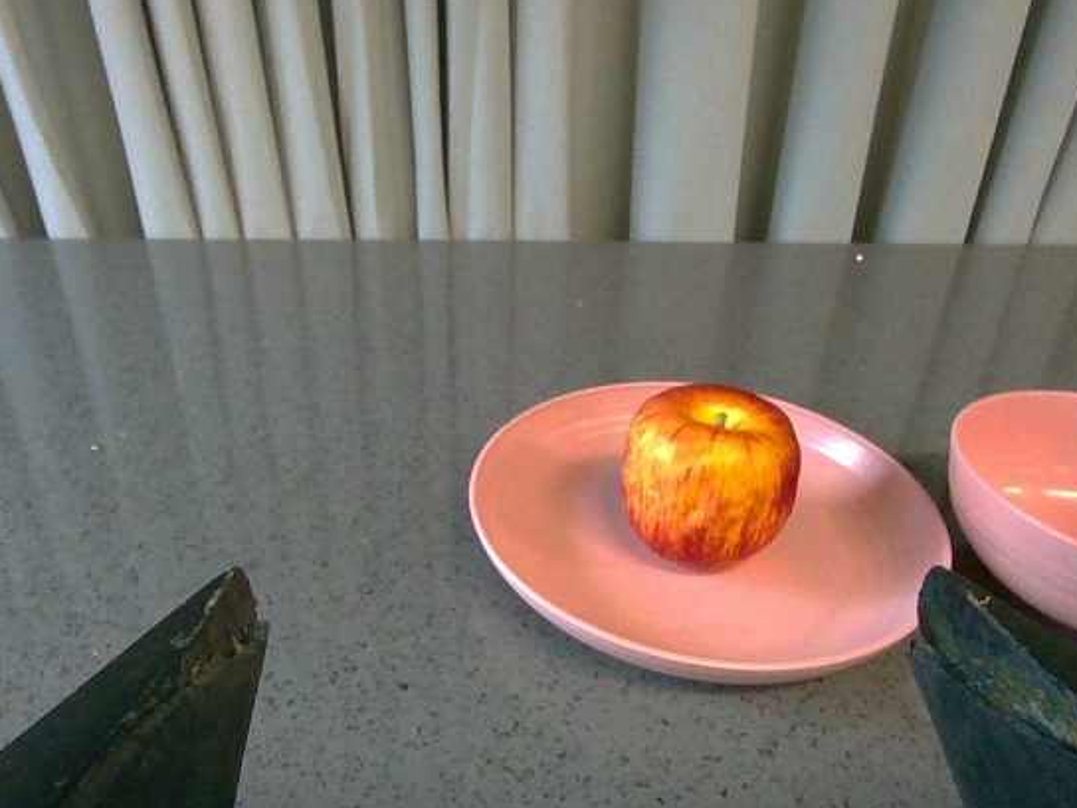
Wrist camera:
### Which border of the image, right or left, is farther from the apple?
left

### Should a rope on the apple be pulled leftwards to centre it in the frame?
yes

